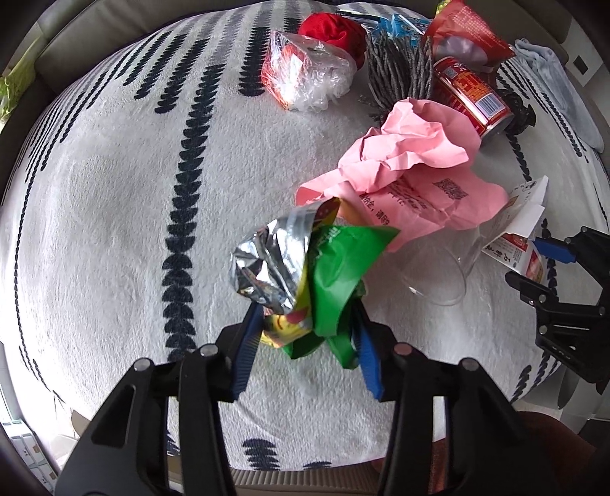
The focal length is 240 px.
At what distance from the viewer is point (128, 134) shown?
0.17m

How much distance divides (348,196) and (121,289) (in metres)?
0.18

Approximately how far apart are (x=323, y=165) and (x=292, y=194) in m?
0.04

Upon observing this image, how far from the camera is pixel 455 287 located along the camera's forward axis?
0.523 ft

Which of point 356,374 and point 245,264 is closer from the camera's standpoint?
point 245,264

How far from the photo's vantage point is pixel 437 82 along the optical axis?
0.17 m

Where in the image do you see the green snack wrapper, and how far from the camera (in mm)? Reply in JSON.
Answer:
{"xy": [335, 267], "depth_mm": 81}

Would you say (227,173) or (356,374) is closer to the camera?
(356,374)

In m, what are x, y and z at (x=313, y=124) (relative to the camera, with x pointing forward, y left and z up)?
(0.181, -0.006, 0.106)

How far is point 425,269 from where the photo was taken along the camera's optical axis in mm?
160

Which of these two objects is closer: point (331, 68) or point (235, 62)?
point (331, 68)

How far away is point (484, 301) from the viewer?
6.08 inches

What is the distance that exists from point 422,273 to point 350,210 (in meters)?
0.09

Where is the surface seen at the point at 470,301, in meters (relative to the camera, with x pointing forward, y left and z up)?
(0.156, -0.137, -0.045)

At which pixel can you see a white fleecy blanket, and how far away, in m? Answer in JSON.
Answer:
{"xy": [114, 237], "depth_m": 0.152}

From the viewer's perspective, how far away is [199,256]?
0.15m

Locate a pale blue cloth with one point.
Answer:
(564, 88)

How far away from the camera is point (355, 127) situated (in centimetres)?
18.7

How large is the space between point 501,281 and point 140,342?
310 millimetres

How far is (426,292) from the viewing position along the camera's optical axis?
15.9cm
